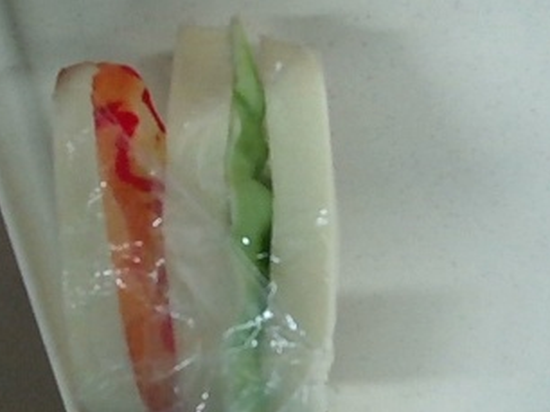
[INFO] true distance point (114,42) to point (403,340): 4.2 inches
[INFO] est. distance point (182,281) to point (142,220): 0.5 inches
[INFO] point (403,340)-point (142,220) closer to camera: Point (142,220)
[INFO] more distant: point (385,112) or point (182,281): Point (385,112)
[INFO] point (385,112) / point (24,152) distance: 3.4 inches
